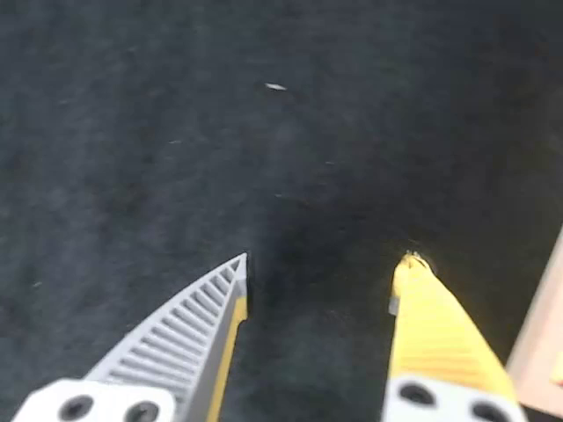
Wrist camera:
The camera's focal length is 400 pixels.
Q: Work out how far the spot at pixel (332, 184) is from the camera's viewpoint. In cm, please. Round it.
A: About 13cm
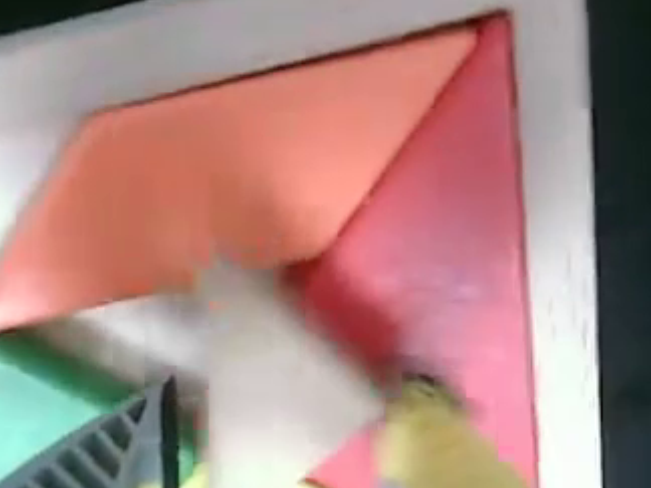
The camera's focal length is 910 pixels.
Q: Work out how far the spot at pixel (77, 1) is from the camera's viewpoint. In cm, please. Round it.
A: About 10cm
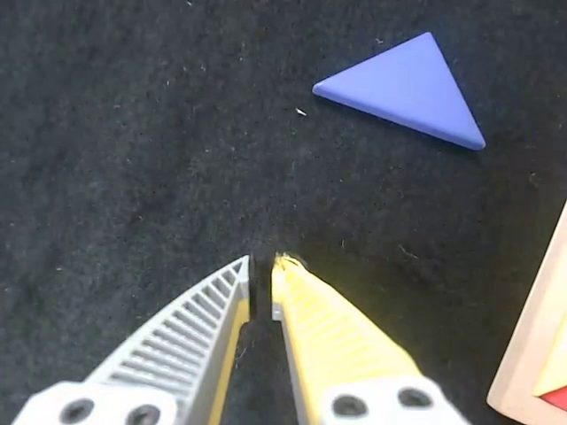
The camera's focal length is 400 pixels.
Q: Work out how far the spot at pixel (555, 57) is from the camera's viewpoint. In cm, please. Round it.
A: About 15cm
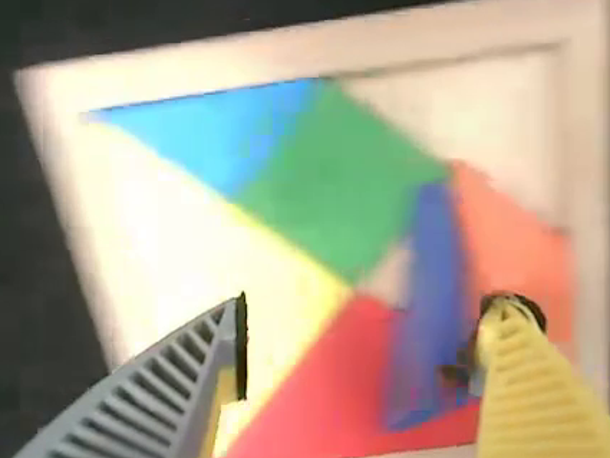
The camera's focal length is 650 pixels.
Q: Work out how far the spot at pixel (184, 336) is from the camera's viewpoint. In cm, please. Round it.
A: About 12cm
